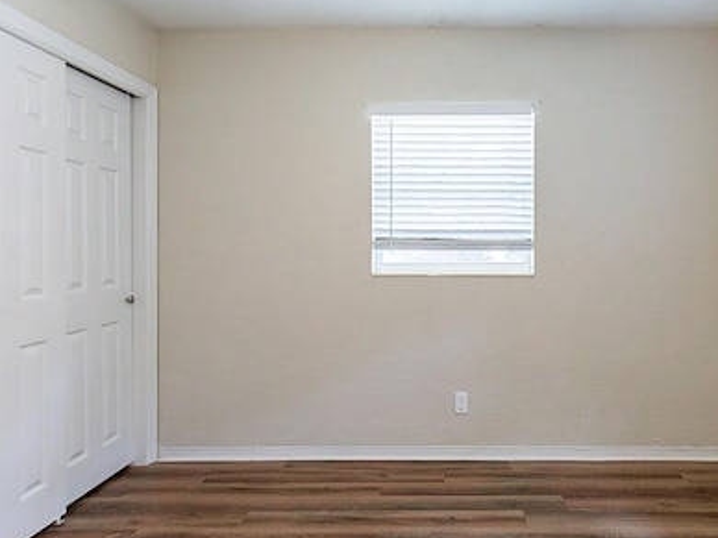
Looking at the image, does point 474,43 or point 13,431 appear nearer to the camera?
point 13,431

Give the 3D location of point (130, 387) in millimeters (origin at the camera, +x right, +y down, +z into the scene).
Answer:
(-1240, 648, 3641)

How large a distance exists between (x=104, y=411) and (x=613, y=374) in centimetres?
274

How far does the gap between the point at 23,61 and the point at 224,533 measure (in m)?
2.12

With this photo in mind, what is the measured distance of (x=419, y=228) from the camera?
3.55 m

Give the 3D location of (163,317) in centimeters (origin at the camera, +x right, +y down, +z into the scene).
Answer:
(-110, 27, 373)

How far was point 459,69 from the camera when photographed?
3420 mm

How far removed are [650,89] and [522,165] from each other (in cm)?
84

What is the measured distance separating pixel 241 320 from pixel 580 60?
96.6 inches

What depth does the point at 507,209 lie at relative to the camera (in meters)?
3.47

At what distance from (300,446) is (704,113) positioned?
300 cm

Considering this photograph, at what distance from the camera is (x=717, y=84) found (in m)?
3.22

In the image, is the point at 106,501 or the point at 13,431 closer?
the point at 13,431

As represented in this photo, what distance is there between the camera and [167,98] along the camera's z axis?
3.67m

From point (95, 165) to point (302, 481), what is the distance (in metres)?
1.92

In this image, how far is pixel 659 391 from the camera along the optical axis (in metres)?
3.34

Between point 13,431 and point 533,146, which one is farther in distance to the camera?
point 533,146

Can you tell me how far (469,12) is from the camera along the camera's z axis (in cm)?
314

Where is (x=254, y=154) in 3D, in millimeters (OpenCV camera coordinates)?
(-586, -665, 3619)

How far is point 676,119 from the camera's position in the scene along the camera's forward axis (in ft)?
10.7

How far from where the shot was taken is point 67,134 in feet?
9.79
